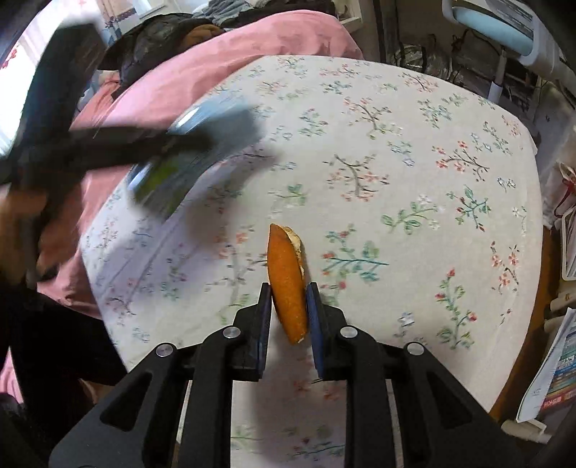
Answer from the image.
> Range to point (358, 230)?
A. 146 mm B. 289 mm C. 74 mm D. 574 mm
A.
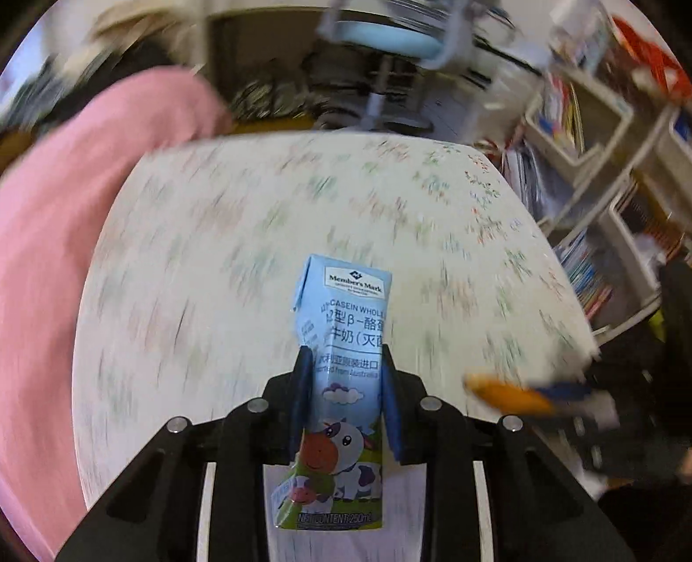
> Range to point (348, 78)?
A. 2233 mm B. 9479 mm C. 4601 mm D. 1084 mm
D.
